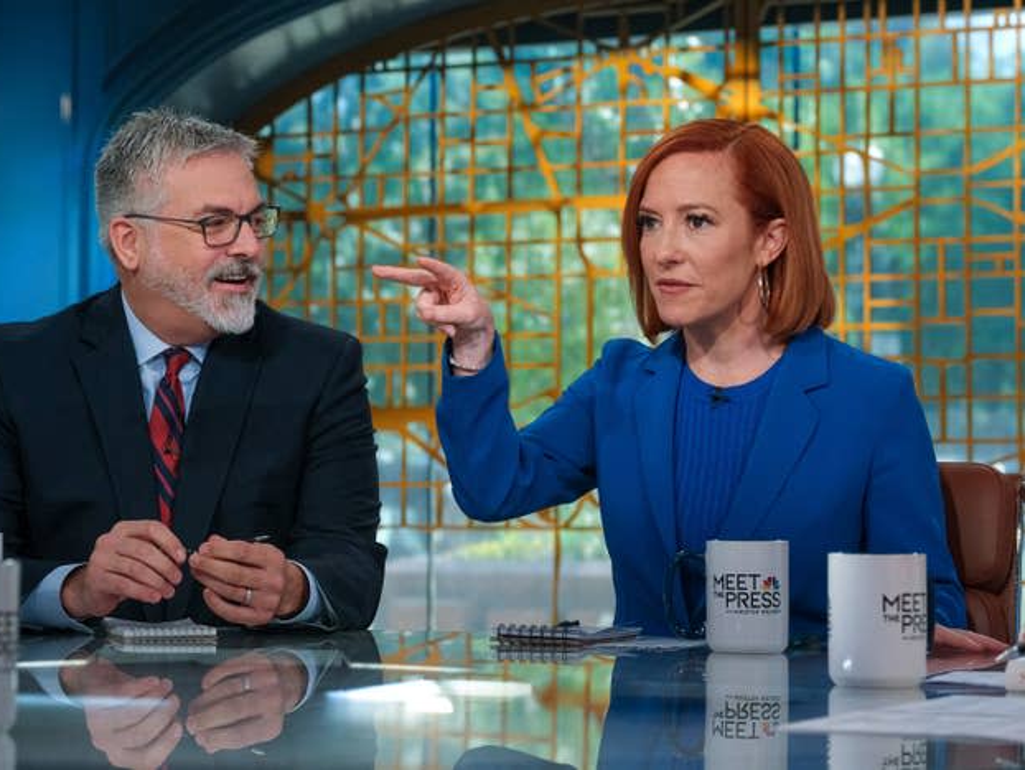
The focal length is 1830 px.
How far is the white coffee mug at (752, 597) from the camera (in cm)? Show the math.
Edges: (746, 540), (746, 654)
Real size ≈ 12.0 cm
Size in pixels = 654 - 540 = 114 px
Depth = focal length × real size / size in pixels = 1830 × 12.0 / 114 = 192.6 cm
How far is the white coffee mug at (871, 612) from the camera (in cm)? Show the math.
Edges: (877, 553), (877, 688)
Real size ≈ 12.1 cm
Size in pixels = 688 - 553 = 135 px
Depth = focal length × real size / size in pixels = 1830 × 12.1 / 135 = 164.0 cm
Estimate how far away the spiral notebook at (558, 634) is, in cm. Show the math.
Edges: (493, 638), (640, 631)
Real size ≈ 16.2 cm
Size in pixels = √((640 - 493)² + (638 - 631)²) = 147 px
Depth = focal length × real size / size in pixels = 1830 × 16.2 / 147 = 201.7 cm
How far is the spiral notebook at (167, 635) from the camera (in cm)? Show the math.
Edges: (104, 635), (218, 637)
Real size ≈ 12.5 cm
Size in pixels = √((218 - 104)² + (637 - 635)²) = 114 px
Depth = focal length × real size / size in pixels = 1830 × 12.5 / 114 = 200.7 cm
